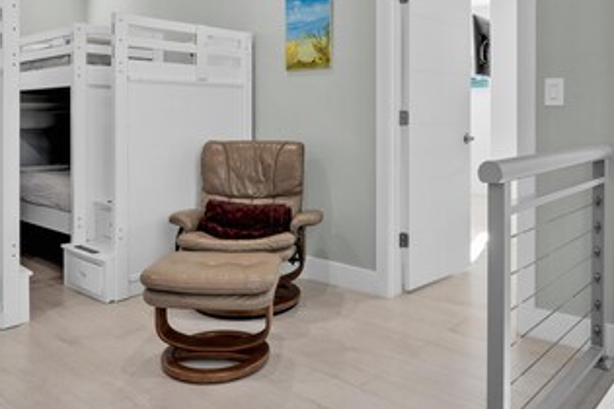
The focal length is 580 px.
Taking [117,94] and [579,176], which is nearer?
[579,176]

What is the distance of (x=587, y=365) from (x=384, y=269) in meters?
1.28

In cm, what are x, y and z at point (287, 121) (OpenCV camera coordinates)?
(-13, -59, 399)

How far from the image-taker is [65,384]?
2.44 m

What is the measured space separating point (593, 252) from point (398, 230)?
119 centimetres

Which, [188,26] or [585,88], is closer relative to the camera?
[585,88]

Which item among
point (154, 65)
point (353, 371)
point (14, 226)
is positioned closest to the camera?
point (353, 371)

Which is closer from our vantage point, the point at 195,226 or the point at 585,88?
the point at 585,88

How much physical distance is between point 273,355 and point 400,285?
1165 millimetres

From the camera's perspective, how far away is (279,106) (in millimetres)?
4022

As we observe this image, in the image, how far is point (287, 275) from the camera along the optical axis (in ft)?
11.0

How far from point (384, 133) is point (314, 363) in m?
1.43

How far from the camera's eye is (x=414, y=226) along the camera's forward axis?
357cm

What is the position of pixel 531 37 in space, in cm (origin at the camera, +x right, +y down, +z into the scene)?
(112, -84, 276)

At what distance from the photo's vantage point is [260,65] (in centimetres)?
410

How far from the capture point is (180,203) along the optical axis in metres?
3.83

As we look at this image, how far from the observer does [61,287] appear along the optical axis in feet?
12.4

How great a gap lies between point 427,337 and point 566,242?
807mm

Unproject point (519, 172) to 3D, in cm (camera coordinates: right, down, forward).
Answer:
(61, -10, 163)

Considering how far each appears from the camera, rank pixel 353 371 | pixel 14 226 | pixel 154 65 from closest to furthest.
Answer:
pixel 353 371
pixel 14 226
pixel 154 65

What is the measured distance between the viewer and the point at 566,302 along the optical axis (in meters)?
2.84

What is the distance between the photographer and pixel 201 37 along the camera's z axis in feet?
12.4

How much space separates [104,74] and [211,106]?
74 cm
